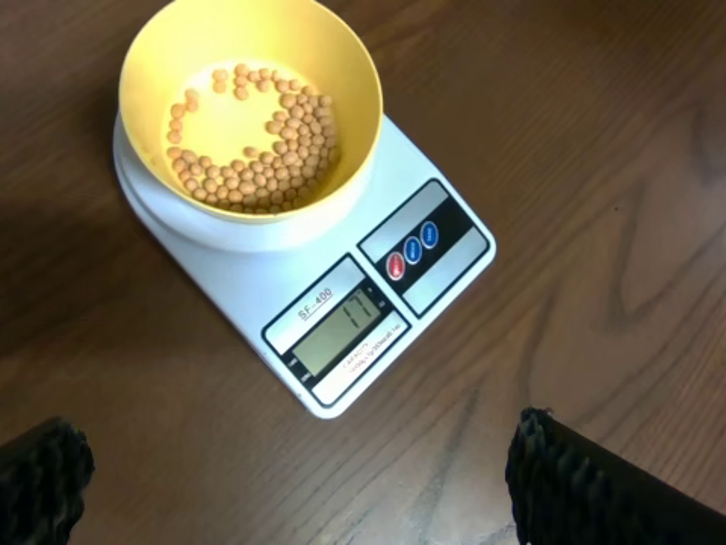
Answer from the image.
tool tip to the bowl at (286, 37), in tool frame
Reply in plain English. In the tool frame, the bowl is offset from the fingertips by 0.8cm left, 7.1cm up and 21.2cm forward.
camera to the white digital scale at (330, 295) distance pls
Reply in plain English. Measured from the camera, the white digital scale is 26.8cm away.
Along the tool's pointing axis, how far past the tip is the display? Reply in plain English. In the gripper's forward direction, the gap from the tips to the display measures 16.1cm.
